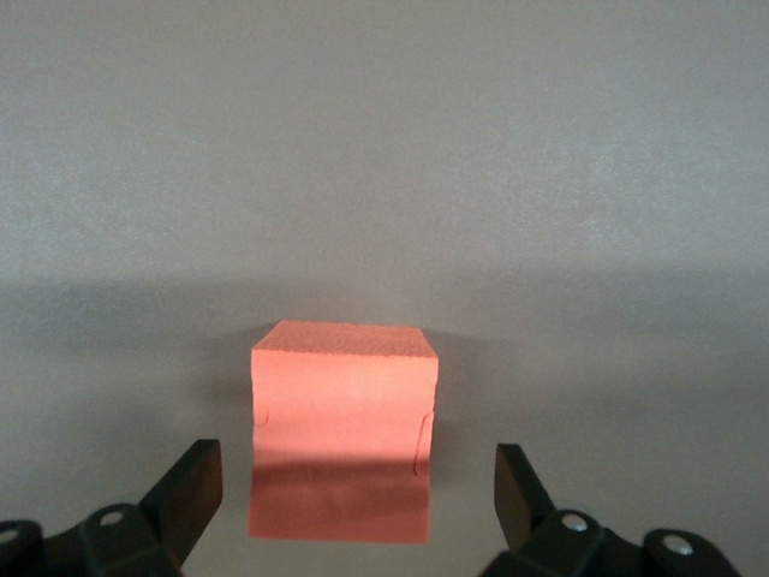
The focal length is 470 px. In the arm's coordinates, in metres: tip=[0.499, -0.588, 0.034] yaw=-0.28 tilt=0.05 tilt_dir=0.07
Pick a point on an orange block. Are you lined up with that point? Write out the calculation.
Orange block: at (341, 397)
Where the gripper would land: (359, 469)
Error right in the picture ≈ -0.004 m
Error up in the picture ≈ 0.033 m
Picture right, in the arm's axes = (cos(yaw), sin(yaw)) = (cos(-0.28), sin(-0.28)) = (0.961, -0.276)
Picture up, in the arm's axes = (-sin(yaw), cos(yaw)) = (0.276, 0.961)
Move = error right * picture right + error up * picture up = -0.004 * (0.961, -0.276) + 0.033 * (0.276, 0.961) = (0.005, 0.033) m
Goal = tip + move = (0.499, -0.588) + (0.005, 0.033) = (0.504, -0.555) m
Distance to move = sqrt(0.005^2 + 0.033^2) = 0.033 m
Lined up (within 0.02 m)? 0.033 >= 0.02, so no
